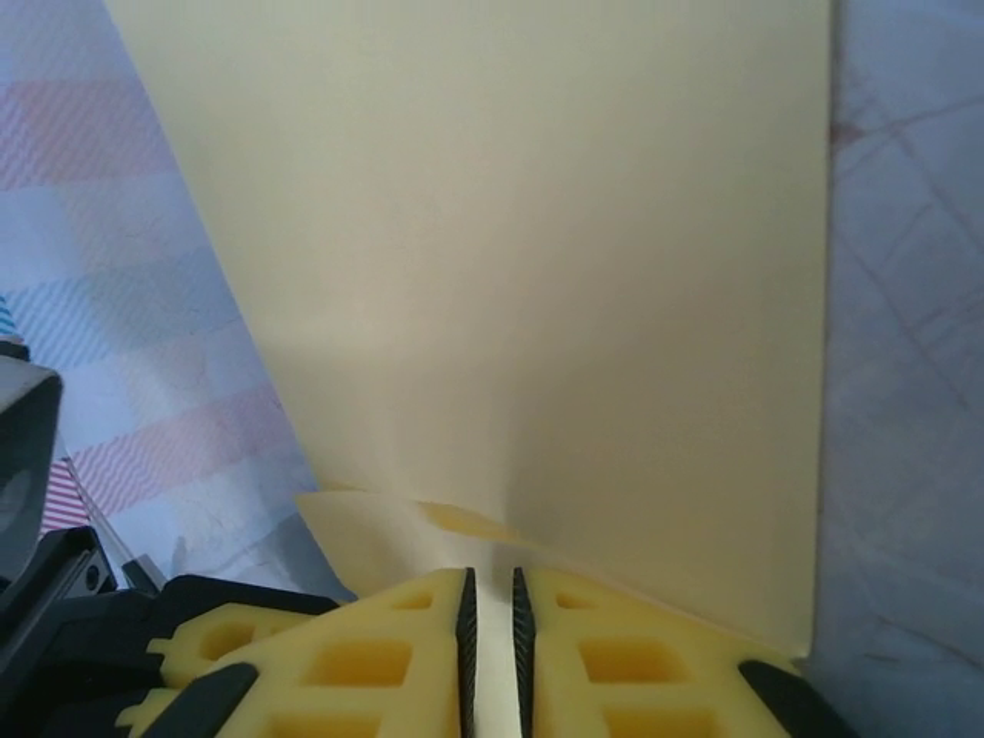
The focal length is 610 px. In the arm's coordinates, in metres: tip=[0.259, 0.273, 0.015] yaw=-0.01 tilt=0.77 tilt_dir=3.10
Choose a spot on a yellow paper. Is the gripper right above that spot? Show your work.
Yellow paper: pixel (517, 229)
Going straight down, the gripper lands at: (516, 581)
Offset right in the picture: about 0.000 m
Offset up in the picture: about 0.056 m
Picture right, in the arm's axes = (cos(yaw), sin(yaw)) = (cos(-0.01), sin(-0.01)) = (1.000, -0.010)
Picture up, in the arm's axes = (-sin(yaw), cos(yaw)) = (0.010, 1.000)
Move = offset right * picture right + offset up * picture up = 0.000 * (1.000, -0.010) + 0.056 * (0.010, 1.000) = (0.001, 0.056) m
New position = tip + move = (0.259, 0.273) + (0.001, 0.056) = (0.260, 0.329) m
Length of the move = sqrt(0.001^2 + 0.056^2) = 0.056 m
Lined up (within 0.02 m)? 0.056 >= 0.02, so no
